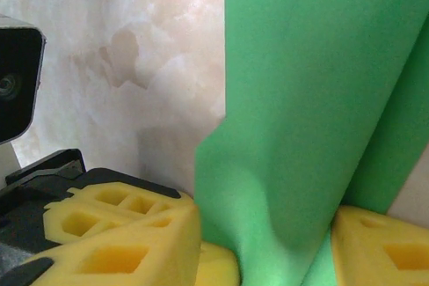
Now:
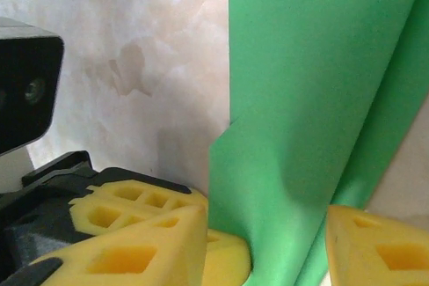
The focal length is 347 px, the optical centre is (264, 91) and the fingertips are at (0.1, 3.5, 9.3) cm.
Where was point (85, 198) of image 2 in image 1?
[63, 202]
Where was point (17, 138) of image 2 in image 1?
out of view
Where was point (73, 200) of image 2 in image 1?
[49, 204]
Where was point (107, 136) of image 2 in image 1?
[98, 132]
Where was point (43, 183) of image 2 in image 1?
[22, 184]
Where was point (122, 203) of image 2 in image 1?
[102, 208]
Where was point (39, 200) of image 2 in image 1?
[14, 203]
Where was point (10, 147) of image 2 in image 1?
out of view
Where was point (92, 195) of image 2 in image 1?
[71, 199]
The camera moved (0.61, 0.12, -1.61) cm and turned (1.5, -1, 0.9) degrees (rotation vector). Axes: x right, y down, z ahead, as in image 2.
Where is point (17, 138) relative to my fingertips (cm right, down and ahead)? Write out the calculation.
Match in image 1: out of view, so can't triangulate
Estimated depth ~ 12.6 cm
Right of the camera = (x - centre x) * depth / focal length = (17 - 264) * 12.6 / 347 = -9.0 cm
Down from the camera = (y - centre y) * depth / focal length = (138 - 91) * 12.6 / 347 = 1.7 cm
Offset = (right, down, depth) - fingertips = (-9.0, 1.7, 12.6) - (0.1, 3.5, 9.3) = (-9.1, -1.8, 3.3) cm
Between the fingers? no
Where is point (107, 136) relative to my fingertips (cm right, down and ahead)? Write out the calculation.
Match in image 1: (98, 132)
Lens distortion: small
Without the rotation = (98, 132) rotated by (-1.5, 1, -0.9) degrees = (106, 143)
Shift in y = 143 - 136 = 7 px, too small to triangulate
Estimated depth ~ 21.1 cm
Right of the camera = (x - centre x) * depth / focal length = (107 - 264) * 21.1 / 347 = -9.5 cm
Down from the camera = (y - centre y) * depth / focal length = (136 - 91) * 21.1 / 347 = 2.7 cm
Offset = (right, down, depth) - fingertips = (-9.5, 2.7, 21.1) - (0.1, 3.5, 9.3) = (-9.6, -0.8, 11.8) cm
Between the fingers? no
